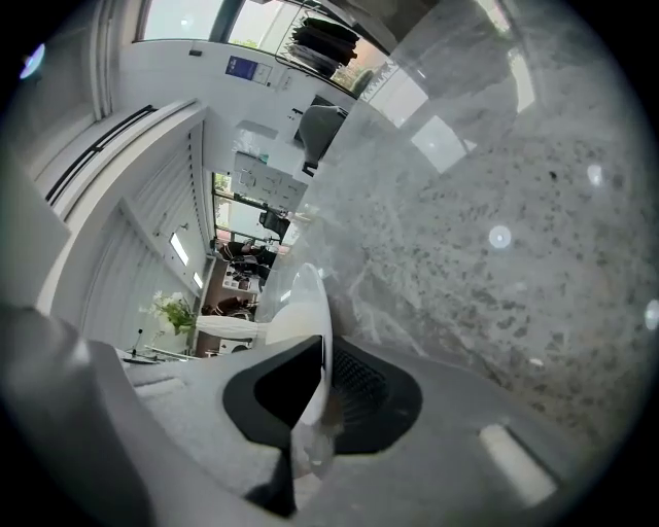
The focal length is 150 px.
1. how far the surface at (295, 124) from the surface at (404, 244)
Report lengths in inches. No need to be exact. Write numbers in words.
One hundred seventeen inches.
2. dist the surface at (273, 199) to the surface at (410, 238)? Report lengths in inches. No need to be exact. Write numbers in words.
One hundred thirty-one inches.
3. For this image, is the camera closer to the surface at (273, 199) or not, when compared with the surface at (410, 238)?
No.
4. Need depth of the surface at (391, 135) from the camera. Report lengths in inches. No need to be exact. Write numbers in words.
Five inches.
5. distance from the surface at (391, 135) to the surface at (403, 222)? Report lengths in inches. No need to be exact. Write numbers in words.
Four inches.
